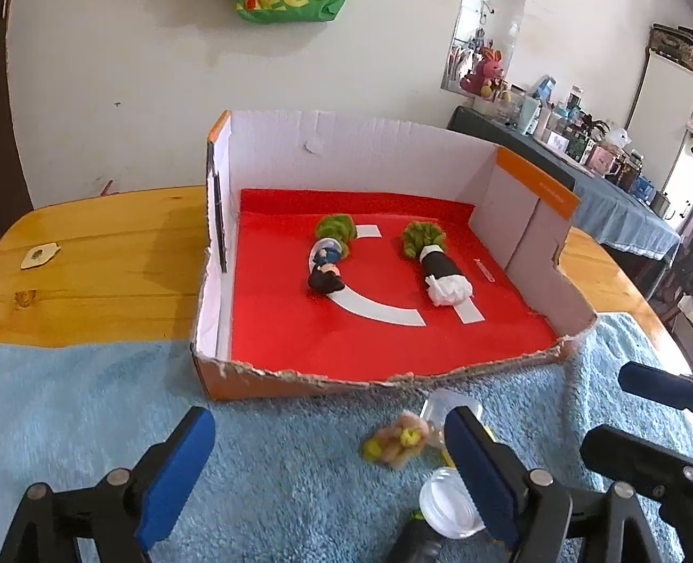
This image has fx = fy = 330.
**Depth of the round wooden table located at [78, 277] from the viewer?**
22.2 centimeters

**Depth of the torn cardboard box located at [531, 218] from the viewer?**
27.4 centimeters

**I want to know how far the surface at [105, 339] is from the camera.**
18.2 centimeters

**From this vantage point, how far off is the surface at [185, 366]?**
17.6 centimeters

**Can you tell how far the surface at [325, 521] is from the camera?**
12.5 centimeters

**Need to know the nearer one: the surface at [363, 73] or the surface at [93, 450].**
the surface at [93, 450]

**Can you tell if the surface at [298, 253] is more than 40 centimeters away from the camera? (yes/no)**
no

